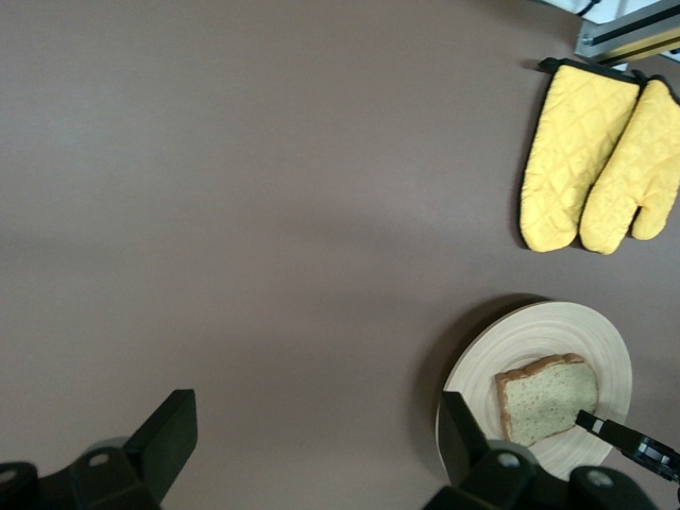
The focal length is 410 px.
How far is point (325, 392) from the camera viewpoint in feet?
1.66

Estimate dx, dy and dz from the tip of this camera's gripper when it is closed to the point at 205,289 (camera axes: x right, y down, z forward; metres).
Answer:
(-0.139, -0.030, 0.283)

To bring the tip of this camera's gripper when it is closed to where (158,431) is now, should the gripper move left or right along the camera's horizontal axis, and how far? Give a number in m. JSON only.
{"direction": "left", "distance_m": 0.044}

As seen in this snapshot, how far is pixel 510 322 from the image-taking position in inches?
20.03

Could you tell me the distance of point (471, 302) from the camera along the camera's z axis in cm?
53.6

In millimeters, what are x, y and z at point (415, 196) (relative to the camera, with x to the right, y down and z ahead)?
(86, -75, 490)

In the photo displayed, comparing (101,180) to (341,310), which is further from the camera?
(341,310)

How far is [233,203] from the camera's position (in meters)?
0.44

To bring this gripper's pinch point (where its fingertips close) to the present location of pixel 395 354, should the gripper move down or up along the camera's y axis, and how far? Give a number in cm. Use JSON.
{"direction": "down", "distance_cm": 5.8}

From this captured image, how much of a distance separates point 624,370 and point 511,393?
18.6cm

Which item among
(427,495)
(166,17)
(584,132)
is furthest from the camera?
(427,495)

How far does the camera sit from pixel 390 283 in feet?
1.65

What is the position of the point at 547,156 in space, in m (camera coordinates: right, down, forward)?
(0.253, -0.127, 0.507)

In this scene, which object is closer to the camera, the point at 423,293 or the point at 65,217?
the point at 65,217

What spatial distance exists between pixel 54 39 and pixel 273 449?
48.7 centimetres

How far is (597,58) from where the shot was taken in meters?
0.50

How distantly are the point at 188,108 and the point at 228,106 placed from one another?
4.0cm

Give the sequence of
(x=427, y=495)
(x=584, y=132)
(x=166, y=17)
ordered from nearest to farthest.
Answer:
1. (x=166, y=17)
2. (x=584, y=132)
3. (x=427, y=495)

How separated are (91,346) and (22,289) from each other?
0.09 meters

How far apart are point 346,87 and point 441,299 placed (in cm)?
27.7

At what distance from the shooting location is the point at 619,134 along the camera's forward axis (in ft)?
1.71

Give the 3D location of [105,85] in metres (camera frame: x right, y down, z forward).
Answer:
(-0.227, -0.166, 0.389)

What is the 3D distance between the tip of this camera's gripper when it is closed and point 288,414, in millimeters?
363

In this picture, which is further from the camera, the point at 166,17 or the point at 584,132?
the point at 584,132

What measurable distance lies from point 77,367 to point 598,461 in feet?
2.35

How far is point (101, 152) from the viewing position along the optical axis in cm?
39.9

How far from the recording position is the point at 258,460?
1.644ft
